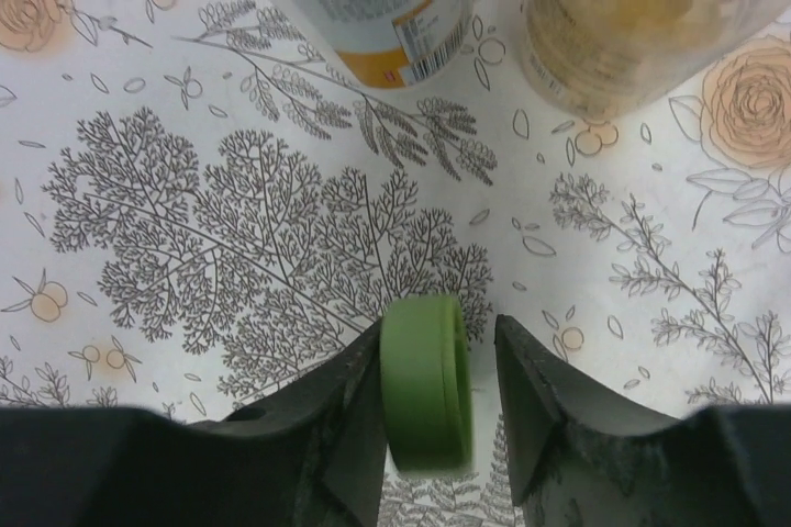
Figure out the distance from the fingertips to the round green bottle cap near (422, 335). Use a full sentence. Measured at the fingertips, my distance to the round green bottle cap is 0.029 meters.
